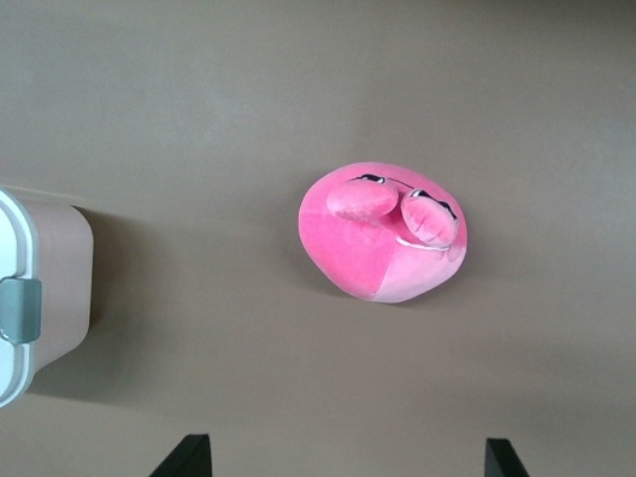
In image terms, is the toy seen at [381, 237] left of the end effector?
No.
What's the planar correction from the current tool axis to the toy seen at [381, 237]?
Right by 1.1 cm and up by 6.7 cm.
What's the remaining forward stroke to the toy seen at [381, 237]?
28.9 cm.
